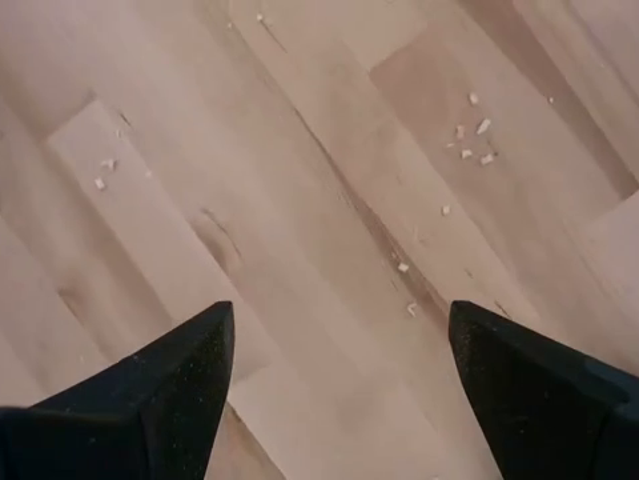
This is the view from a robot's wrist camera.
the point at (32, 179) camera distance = 257 mm.
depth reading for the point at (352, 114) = 257 mm.
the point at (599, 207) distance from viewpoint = 259 mm.
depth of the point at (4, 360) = 260 mm.
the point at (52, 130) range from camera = 257 mm.
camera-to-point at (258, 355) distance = 260 mm.
